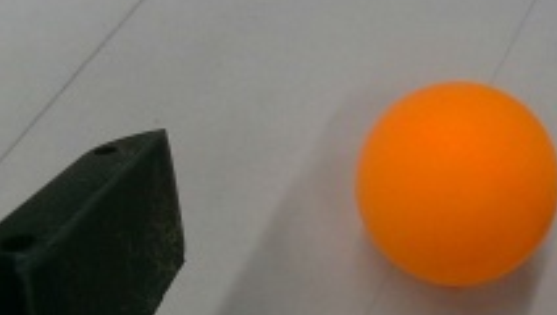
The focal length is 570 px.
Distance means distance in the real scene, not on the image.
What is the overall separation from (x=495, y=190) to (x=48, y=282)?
6.8cm

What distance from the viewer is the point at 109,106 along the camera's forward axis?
150 millimetres

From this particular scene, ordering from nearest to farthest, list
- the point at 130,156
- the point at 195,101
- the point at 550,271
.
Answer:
the point at 130,156
the point at 550,271
the point at 195,101

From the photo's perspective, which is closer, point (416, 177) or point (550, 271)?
point (416, 177)

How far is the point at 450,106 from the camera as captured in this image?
10.0 centimetres

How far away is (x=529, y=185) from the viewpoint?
0.094m

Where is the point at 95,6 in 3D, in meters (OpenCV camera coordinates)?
(-0.046, -0.039, 0.165)

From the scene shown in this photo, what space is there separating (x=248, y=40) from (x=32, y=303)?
4.10 inches

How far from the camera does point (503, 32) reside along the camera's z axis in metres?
0.152

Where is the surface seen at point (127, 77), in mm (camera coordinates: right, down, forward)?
(-36, -20, 154)

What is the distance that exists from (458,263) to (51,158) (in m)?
0.098

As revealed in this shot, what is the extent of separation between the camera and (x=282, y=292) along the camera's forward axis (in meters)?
0.125

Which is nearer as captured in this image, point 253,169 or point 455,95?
point 455,95

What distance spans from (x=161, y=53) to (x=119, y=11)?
1.8cm

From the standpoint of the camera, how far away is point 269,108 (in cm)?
14.6

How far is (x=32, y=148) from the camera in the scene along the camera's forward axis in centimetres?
14.7

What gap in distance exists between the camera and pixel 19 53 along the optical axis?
0.159 meters

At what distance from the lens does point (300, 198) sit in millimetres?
135

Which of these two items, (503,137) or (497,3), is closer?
(503,137)

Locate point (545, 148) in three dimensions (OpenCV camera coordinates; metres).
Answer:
(0.049, -0.002, 0.099)

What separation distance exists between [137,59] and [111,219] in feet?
0.280

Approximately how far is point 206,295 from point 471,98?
7.0 cm

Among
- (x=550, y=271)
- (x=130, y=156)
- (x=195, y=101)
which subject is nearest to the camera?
(x=130, y=156)
